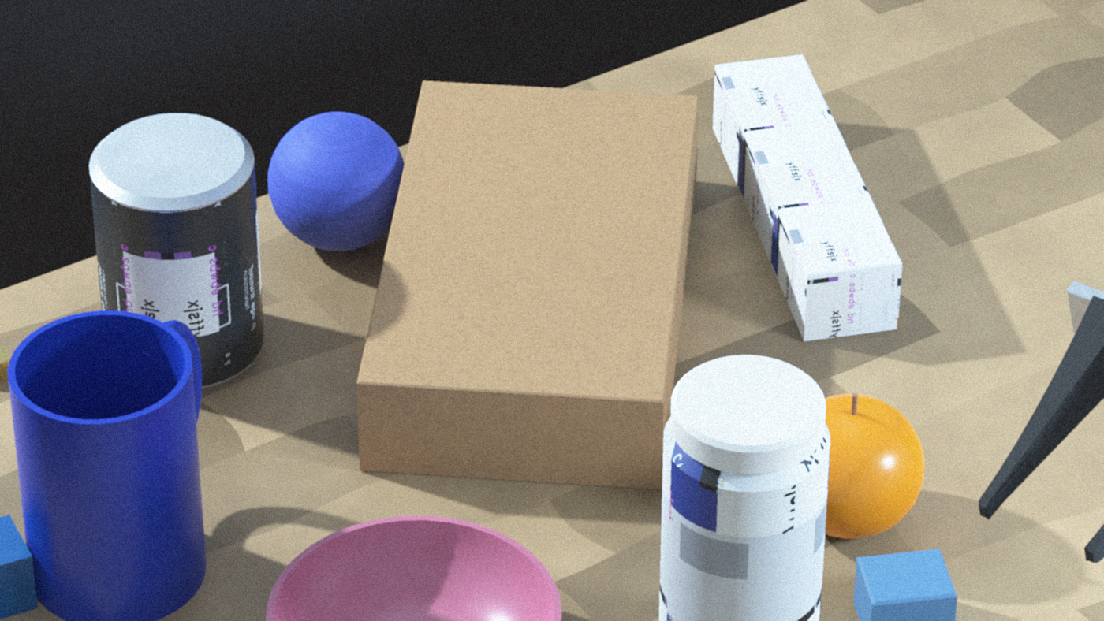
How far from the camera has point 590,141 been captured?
6.024 feet

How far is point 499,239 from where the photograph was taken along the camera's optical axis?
1.773 meters

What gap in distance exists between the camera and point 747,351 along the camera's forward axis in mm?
1790

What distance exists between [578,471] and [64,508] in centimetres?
24.1

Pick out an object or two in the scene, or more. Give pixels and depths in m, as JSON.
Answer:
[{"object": "mug", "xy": [110, 473], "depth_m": 1.585}, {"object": "jar", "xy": [744, 493], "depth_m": 1.517}]

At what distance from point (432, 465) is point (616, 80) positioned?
32.8 cm

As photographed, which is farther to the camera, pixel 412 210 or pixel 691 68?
pixel 691 68

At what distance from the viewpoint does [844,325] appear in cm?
179.5

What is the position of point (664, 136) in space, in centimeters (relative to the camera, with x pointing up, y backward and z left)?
(8.3, -183.9, -5.4)

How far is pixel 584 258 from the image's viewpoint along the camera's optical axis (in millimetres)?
1761

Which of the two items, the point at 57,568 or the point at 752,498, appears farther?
the point at 57,568

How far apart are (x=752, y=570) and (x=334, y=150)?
0.371m

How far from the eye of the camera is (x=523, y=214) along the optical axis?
1789mm

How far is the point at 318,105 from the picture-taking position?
229.6 cm

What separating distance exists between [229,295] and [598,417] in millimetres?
183

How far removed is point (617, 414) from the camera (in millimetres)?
1686

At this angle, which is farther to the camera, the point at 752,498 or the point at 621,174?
the point at 621,174

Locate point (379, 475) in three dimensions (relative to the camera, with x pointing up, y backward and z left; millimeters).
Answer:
(-74, -1718, 77)
